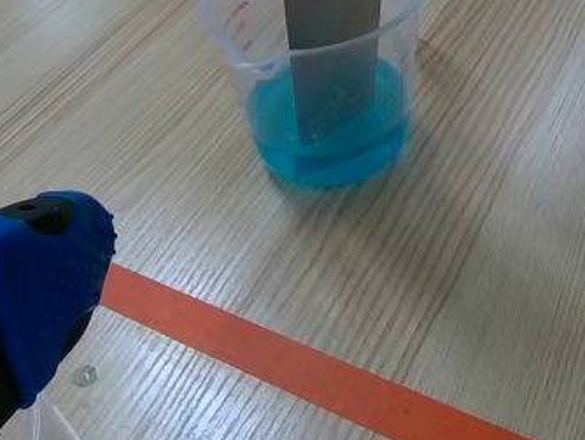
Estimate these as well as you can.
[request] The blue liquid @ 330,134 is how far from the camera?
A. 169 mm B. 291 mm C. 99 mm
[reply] B.
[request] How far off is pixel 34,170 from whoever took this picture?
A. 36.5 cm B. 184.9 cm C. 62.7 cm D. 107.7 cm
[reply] A.
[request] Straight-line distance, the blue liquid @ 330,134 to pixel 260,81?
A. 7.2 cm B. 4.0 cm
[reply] B.
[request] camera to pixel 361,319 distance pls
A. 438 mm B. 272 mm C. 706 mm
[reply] B.
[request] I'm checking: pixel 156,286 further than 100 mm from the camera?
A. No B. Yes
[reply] B.
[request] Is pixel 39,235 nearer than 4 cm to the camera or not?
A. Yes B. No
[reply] B.
